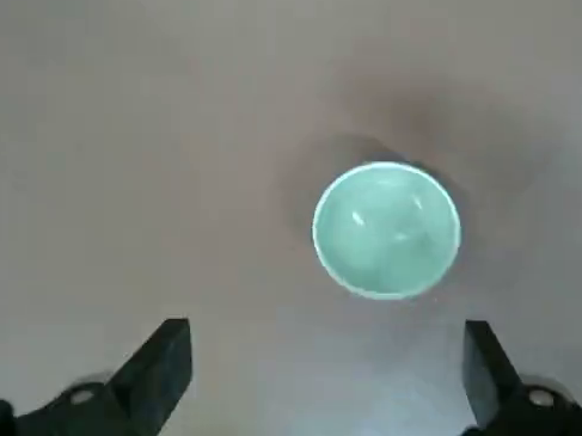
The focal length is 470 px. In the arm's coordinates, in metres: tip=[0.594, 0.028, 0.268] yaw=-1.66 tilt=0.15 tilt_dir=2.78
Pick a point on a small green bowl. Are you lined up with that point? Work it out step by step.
Small green bowl: pixel (386, 231)
Where the gripper would land: (360, 164)
Offset right in the picture ≈ 0.022 m
Offset up in the picture ≈ -0.070 m
Picture right, in the arm's axes = (cos(yaw), sin(yaw)) = (cos(-1.66), sin(-1.66)) = (-0.089, -0.996)
Picture up, in the arm's axes = (-sin(yaw), cos(yaw)) = (0.996, -0.089)
Move = offset right · picture right + offset up · picture up = 0.022 · (-0.089, -0.996) + (-0.070) · (0.996, -0.089) = (-0.072, -0.016) m
Goal = tip + move = (0.594, 0.028) + (-0.072, -0.016) = (0.522, 0.012) m
Distance to move = √((-0.072)² + (-0.016)²) = 0.074 m
Lined up (within 0.02 m)? 0.074 ≥ 0.02, so no
